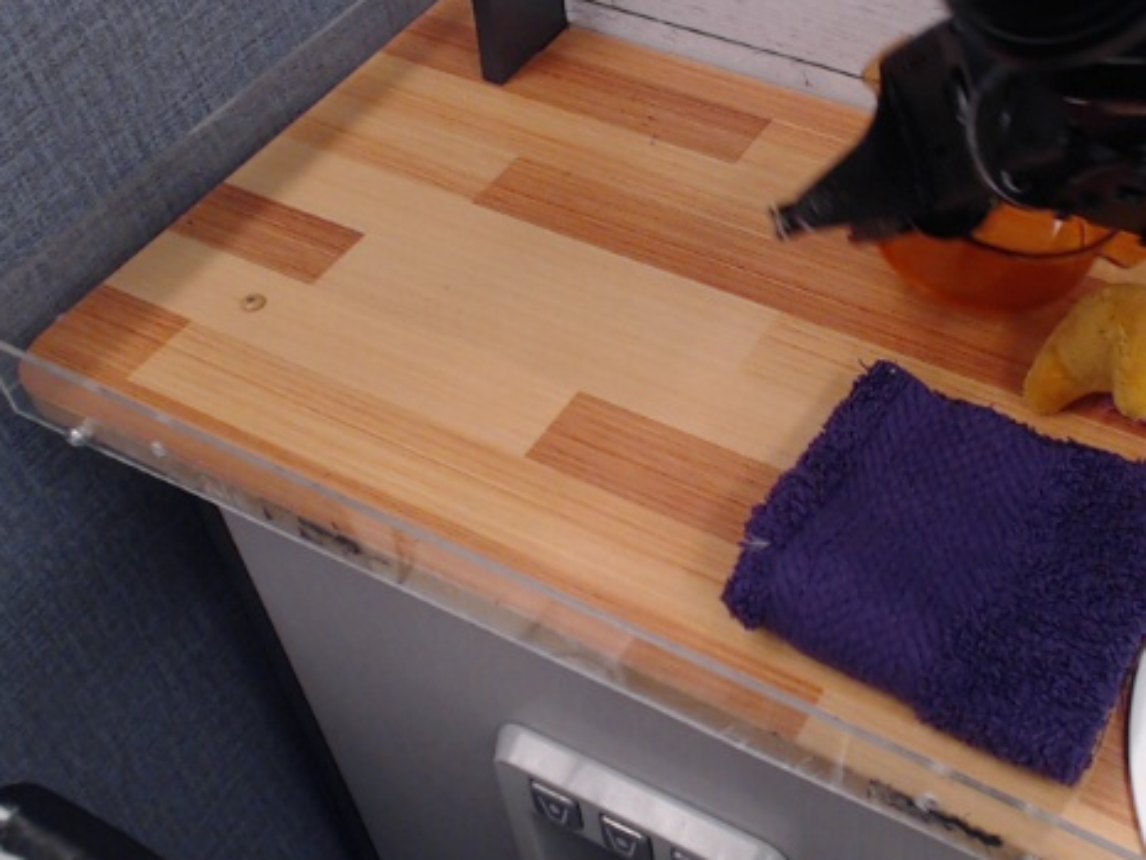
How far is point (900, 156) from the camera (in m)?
0.413
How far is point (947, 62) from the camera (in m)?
0.383
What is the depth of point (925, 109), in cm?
40.3
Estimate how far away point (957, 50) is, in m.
0.376
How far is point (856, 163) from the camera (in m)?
0.409
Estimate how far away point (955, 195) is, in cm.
40.5
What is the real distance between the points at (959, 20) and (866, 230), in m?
0.089
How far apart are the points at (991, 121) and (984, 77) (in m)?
0.012
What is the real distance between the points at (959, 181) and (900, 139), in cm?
2.4
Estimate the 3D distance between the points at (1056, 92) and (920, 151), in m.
0.068
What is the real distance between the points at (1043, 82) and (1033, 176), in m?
0.024
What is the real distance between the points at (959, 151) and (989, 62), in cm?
2.8
